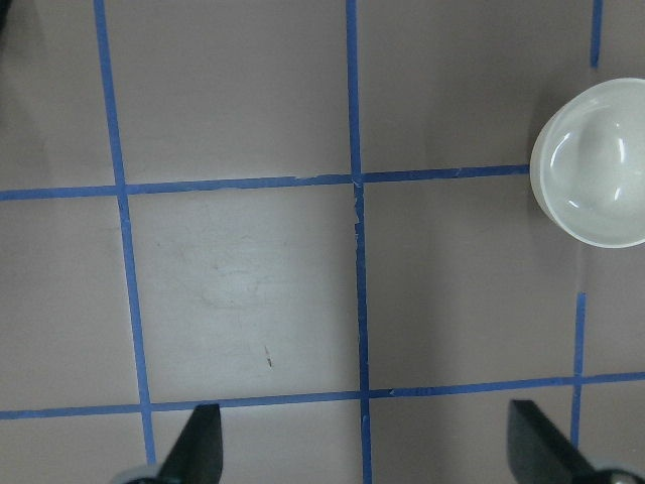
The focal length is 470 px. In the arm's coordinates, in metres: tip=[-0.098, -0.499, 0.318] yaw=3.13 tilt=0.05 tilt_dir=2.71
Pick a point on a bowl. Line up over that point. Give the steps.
Bowl: pixel (588, 156)
Going straight down, the gripper lands at: (325, 256)
Gap right in the picture ≈ 0.274 m
Gap up in the picture ≈ 0.099 m
Picture right, in the arm's axes = (cos(yaw), sin(yaw)) = (cos(3.13), sin(3.13)) = (-1.000, 0.012)
Picture up, in the arm's axes = (-sin(yaw), cos(yaw)) = (-0.012, -1.000)
Move = gap right × picture right + gap up × picture up = 0.274 × (-1.000, 0.012) + 0.099 × (-0.012, -1.000) = (-0.275, -0.096) m
Goal = tip + move = (-0.098, -0.499) + (-0.275, -0.096) = (-0.373, -0.595) m
Distance to move = √((-0.275)² + (-0.096)²) = 0.291 m
Lined up before moving (within 0.02 m)? 0.291 ≥ 0.02, so no
